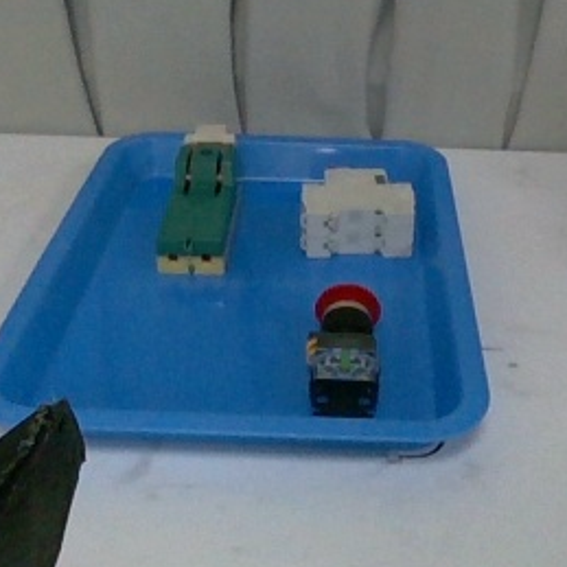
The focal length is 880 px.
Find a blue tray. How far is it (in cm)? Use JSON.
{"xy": [158, 357], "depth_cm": 50.6}
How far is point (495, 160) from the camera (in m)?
0.733
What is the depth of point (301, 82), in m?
0.704
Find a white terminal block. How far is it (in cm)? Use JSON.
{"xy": [357, 211], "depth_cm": 58.2}
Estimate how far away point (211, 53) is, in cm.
68.6
